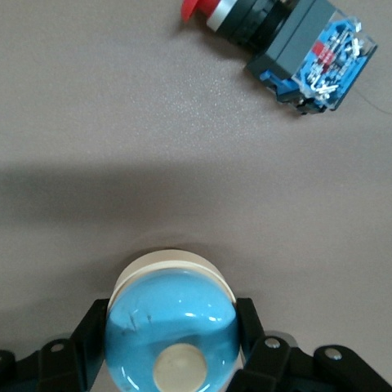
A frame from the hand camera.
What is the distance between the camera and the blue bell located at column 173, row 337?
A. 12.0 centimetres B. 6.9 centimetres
A
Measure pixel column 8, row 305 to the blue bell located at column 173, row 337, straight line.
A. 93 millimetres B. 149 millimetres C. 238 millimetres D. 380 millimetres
A
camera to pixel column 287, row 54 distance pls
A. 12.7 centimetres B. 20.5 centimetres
A
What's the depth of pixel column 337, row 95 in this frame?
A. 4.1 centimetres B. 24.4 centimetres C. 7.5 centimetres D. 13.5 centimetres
D
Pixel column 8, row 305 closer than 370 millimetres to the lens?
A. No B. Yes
B
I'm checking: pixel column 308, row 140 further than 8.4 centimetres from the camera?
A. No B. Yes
B
